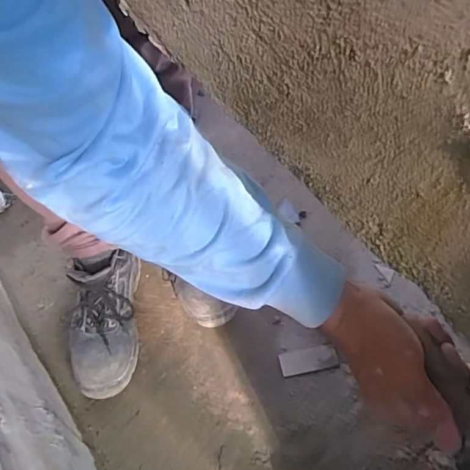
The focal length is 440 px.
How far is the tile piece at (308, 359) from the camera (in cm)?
78.1
